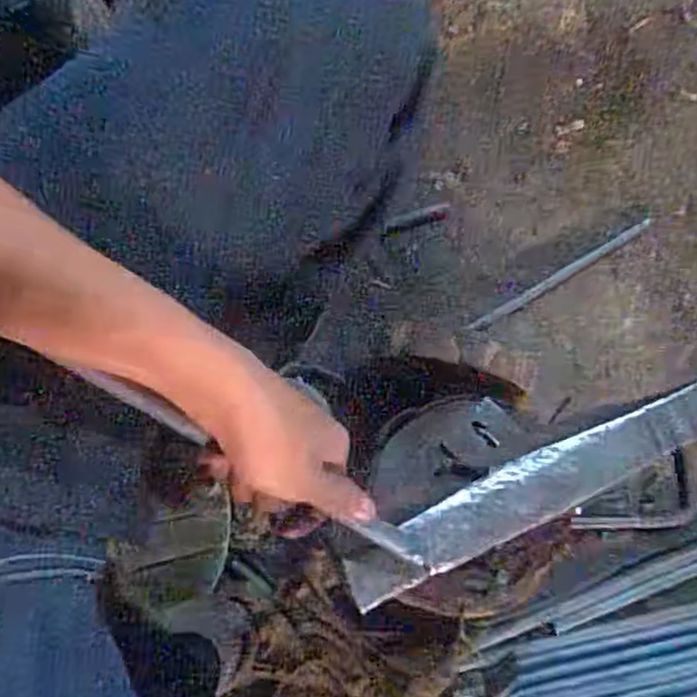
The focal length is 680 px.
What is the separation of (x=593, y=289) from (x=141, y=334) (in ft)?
2.243

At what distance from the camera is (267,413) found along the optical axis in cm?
36.3

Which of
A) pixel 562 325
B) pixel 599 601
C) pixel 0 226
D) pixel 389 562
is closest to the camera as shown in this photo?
pixel 0 226

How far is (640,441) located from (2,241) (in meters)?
0.421

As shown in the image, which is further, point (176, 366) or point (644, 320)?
point (644, 320)

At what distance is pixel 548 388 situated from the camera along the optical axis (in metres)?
0.839

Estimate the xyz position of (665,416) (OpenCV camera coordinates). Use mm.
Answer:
(227, 49, 483)

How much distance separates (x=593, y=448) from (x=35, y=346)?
0.366 meters

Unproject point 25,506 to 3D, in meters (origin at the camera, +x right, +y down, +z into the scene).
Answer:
(-0.158, 0.077, 0.330)

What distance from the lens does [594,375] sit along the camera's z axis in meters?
0.854

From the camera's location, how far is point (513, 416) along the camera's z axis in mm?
644

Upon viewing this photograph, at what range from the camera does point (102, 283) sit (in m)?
0.318

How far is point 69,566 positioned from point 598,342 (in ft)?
2.310

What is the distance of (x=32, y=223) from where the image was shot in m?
0.297

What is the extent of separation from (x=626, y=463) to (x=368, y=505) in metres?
0.197

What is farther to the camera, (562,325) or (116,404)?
(562,325)

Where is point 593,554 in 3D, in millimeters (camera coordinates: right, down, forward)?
(286, 240, 787)

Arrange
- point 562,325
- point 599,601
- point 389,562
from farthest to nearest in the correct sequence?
point 562,325 → point 599,601 → point 389,562

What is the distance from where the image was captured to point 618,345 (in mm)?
861

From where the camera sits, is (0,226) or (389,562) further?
(389,562)

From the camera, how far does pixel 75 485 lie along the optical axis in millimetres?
352

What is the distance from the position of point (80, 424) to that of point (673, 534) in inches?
27.84

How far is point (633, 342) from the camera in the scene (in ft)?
2.824
